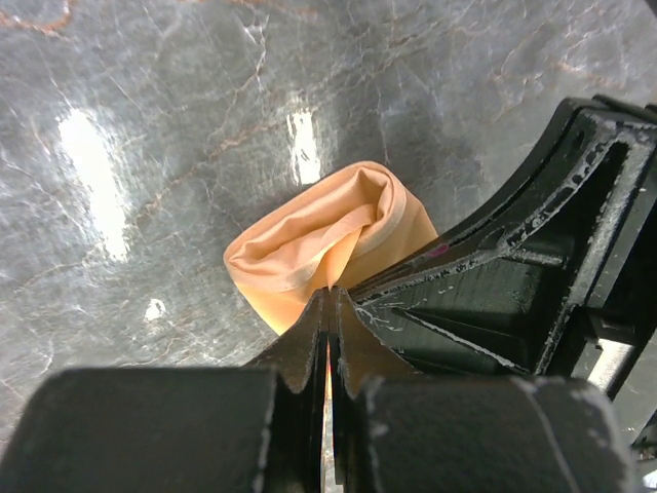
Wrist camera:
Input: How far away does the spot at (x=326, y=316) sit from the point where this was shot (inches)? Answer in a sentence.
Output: The spot at (x=326, y=316) lies at roughly 4.6 inches from the camera.
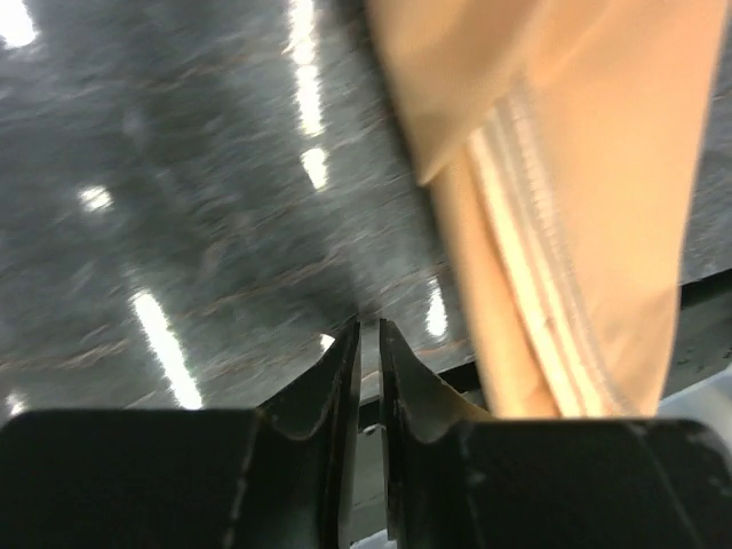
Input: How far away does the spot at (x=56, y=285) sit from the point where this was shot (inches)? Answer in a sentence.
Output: The spot at (x=56, y=285) lies at roughly 3.9 inches from the camera.
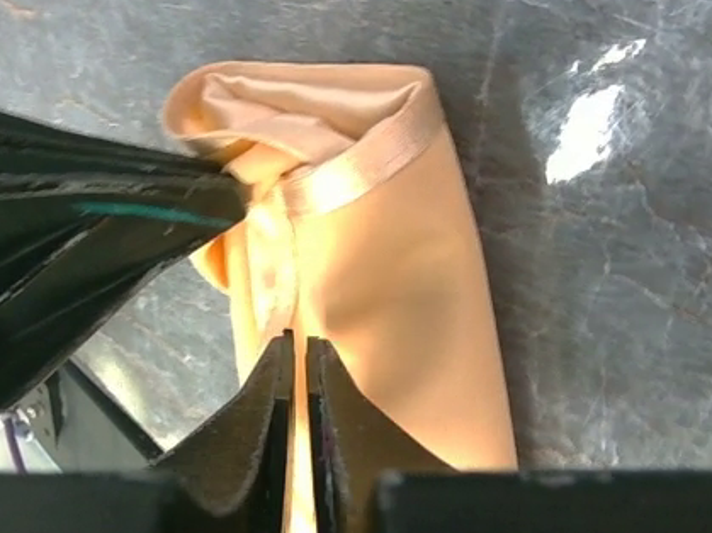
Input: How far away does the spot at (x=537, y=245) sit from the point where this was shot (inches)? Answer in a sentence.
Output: The spot at (x=537, y=245) lies at roughly 5.4 inches from the camera.
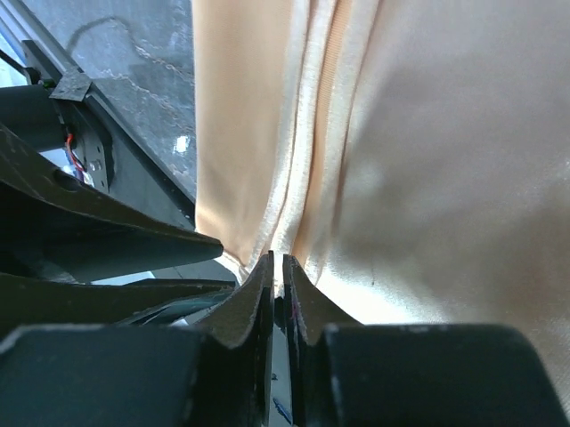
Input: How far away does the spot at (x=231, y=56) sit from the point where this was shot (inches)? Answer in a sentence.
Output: The spot at (x=231, y=56) lies at roughly 5.4 inches from the camera.
